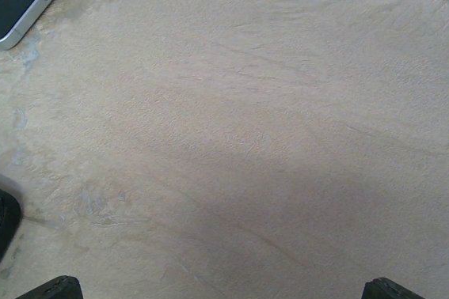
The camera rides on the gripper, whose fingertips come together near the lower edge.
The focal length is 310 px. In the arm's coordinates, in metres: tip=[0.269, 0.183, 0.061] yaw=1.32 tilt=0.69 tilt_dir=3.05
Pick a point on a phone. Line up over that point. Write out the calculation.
Phone: at (1, 21)
Where the gripper would land: (236, 283)
Error right in the picture ≈ -0.142 m
Error up in the picture ≈ 0.152 m
Picture right, in the arm's axes = (cos(yaw), sin(yaw)) = (cos(1.32), sin(1.32)) = (0.248, 0.969)
Picture up, in the arm's axes = (-sin(yaw), cos(yaw)) = (-0.969, 0.248)
Move = error right × picture right + error up × picture up = -0.142 × (0.248, 0.969) + 0.152 × (-0.969, 0.248) = (-0.183, -0.100) m
Goal = tip + move = (0.269, 0.183) + (-0.183, -0.100) = (0.086, 0.083) m
Distance to move = √((-0.183)² + (-0.100)²) = 0.209 m
Lined up before moving (within 0.02 m)? 0.209 ≥ 0.02, so no
